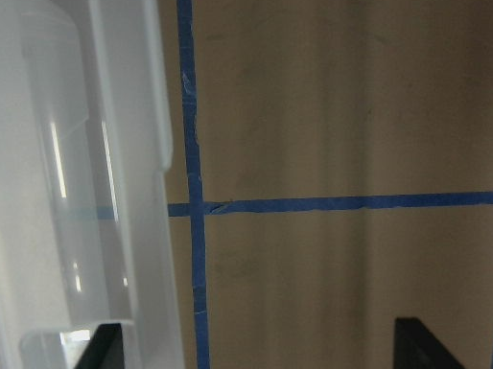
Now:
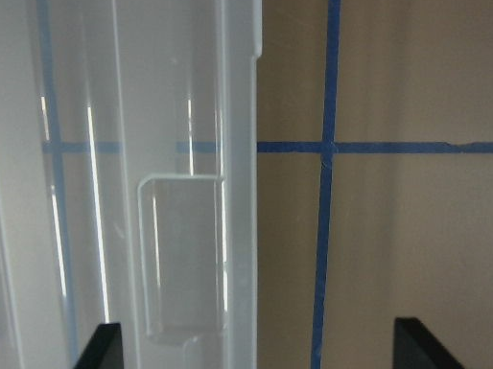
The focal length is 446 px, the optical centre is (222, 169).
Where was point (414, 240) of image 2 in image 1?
out of view
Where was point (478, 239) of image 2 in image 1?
out of view
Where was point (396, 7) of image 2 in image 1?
out of view
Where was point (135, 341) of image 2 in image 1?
out of view
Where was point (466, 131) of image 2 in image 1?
out of view
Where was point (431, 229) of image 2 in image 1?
out of view
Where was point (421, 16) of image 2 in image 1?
out of view
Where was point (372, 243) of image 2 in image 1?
out of view
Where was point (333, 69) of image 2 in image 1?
out of view
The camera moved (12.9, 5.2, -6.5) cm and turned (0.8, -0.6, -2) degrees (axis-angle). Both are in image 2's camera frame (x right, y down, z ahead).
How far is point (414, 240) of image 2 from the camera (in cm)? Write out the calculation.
In image 1: out of view, so can't triangulate
Depth by eye ≈ 40.7 cm
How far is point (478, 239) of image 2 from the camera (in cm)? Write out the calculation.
In image 1: out of view, so can't triangulate
Depth by eye ≈ 40.6 cm
